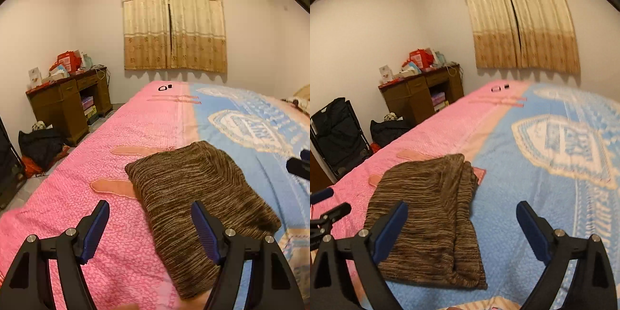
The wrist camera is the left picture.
Operator: Which is farther away in this picture, the pink blanket at (100, 167) or the brown knitted garment at (195, 190)? Tell me briefly.
Robot: The pink blanket is the more distant one.
Operator: Which is farther away in this picture, point (220, 183) or the wooden desk at (69, 105)? Tell me briefly.
Robot: The wooden desk at (69, 105) is the more distant one.
Operator: Which is farther away in this picture, point (108, 113) or point (204, 90)? Tell me briefly.
Robot: Point (108, 113) is the more distant one.
